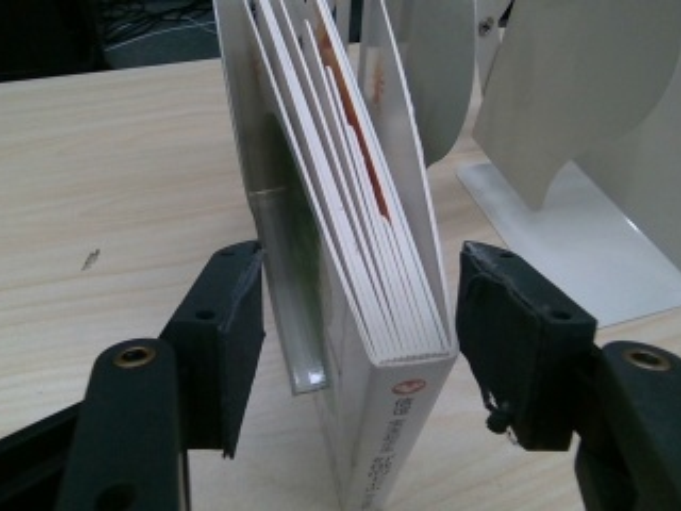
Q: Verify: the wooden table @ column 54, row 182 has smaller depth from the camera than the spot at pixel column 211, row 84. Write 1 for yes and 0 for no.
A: 1
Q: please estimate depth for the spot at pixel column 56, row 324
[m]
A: It's 0.227 meters away.
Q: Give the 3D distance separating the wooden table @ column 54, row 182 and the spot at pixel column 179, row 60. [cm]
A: Around 125.8 centimeters, point to point.
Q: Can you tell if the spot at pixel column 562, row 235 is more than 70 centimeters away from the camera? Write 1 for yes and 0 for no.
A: 0
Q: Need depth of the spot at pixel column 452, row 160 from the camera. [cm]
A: The depth is 32.8 centimeters.
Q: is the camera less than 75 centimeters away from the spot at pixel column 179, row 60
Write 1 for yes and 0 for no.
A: 0
